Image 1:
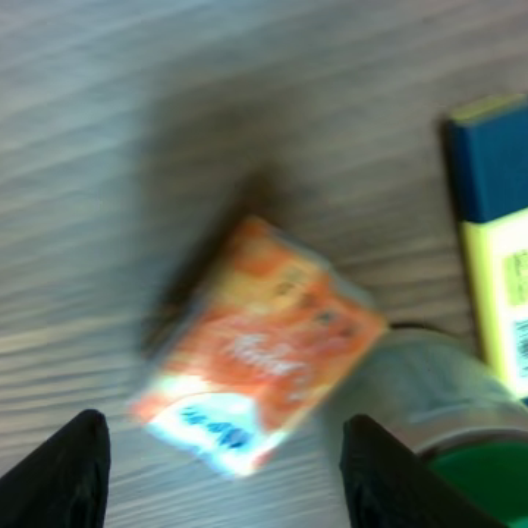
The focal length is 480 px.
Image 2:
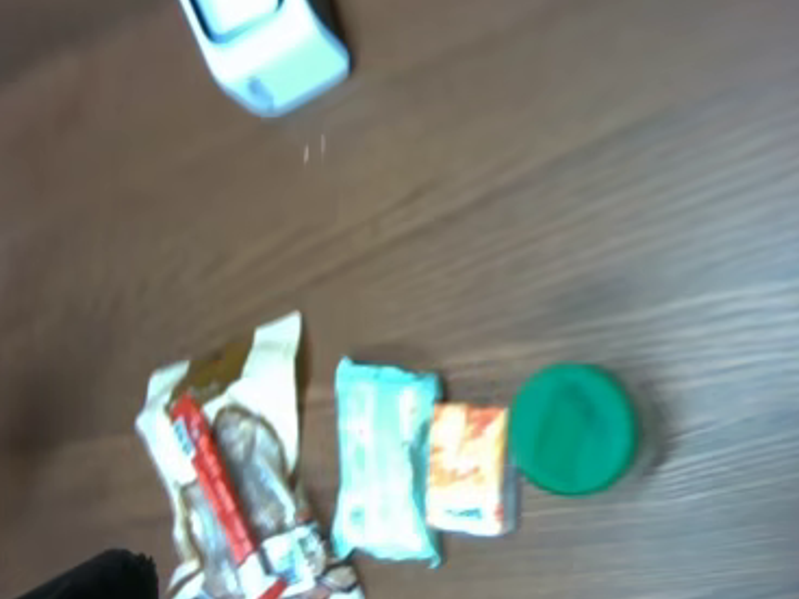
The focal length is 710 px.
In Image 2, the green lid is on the right.
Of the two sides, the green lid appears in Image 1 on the right.
